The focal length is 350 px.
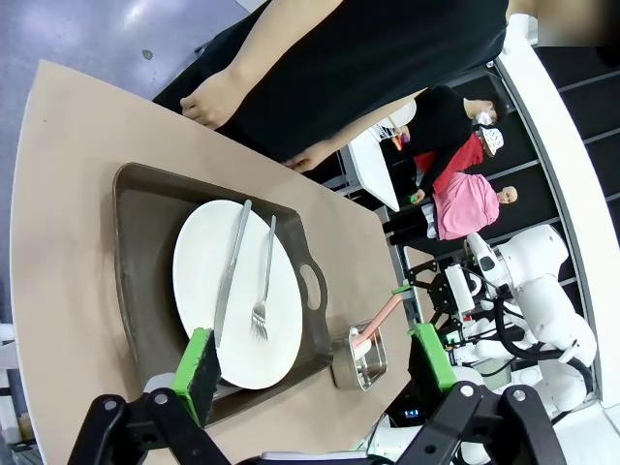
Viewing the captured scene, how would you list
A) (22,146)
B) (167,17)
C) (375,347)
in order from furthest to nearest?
(167,17) > (375,347) > (22,146)

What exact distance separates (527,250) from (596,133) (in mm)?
3836

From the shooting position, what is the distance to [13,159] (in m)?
0.902

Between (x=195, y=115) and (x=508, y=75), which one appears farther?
(x=508, y=75)

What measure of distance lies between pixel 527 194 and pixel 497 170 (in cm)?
43.9

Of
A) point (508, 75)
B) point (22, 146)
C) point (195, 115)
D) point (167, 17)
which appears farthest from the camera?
point (508, 75)

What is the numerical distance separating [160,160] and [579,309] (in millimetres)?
4194

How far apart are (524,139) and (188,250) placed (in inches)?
162.93

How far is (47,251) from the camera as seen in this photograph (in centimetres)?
25.5

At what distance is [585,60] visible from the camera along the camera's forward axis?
2.856 metres

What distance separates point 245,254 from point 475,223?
2390mm

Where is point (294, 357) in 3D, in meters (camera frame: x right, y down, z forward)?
(-0.022, 0.177, 0.498)

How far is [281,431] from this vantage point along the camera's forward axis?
455mm

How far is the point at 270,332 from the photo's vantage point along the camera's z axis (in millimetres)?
485

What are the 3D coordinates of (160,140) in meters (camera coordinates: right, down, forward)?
(-0.197, -0.128, 0.426)

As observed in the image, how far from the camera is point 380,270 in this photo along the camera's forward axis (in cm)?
109.5

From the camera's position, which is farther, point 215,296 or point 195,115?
point 195,115

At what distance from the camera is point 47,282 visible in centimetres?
24.8

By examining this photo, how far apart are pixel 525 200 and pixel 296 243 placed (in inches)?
146.05

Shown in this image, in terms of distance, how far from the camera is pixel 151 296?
0.347 metres

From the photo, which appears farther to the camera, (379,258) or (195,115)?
(379,258)

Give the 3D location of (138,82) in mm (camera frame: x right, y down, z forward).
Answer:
(-875, -793, 1533)

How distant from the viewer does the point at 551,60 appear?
3106mm
